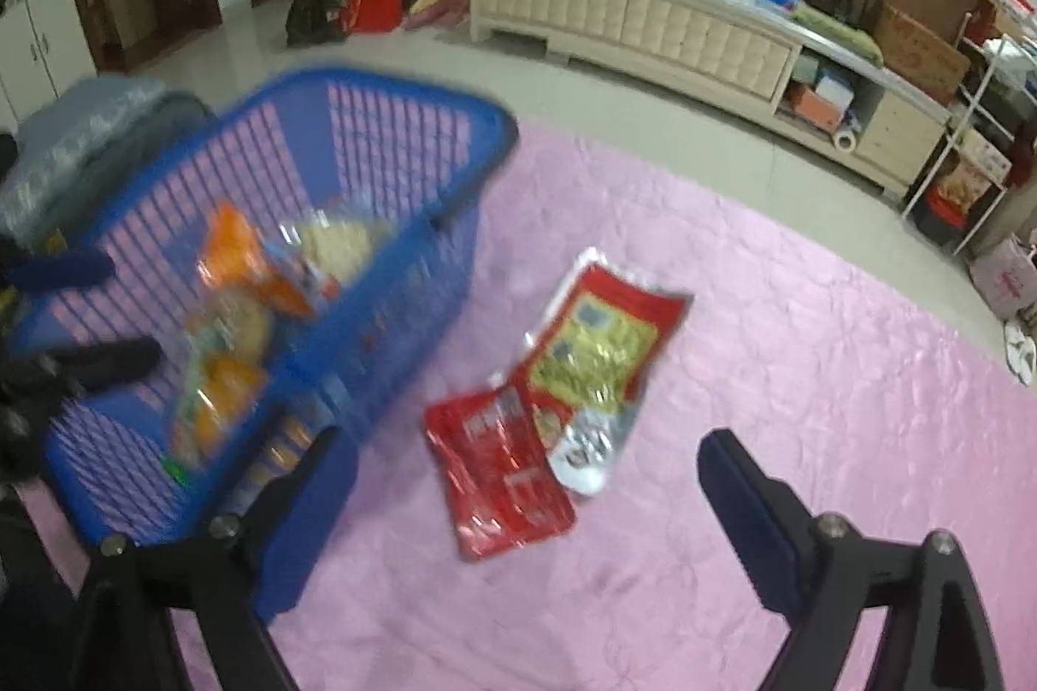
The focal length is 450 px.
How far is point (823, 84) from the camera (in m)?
1.030
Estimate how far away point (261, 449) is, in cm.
12.5
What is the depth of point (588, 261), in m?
0.319
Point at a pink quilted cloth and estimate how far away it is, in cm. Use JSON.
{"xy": [625, 638], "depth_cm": 18.2}
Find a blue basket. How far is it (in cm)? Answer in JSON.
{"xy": [318, 137], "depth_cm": 25.5}
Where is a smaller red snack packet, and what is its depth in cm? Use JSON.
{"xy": [506, 499], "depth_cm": 22.0}
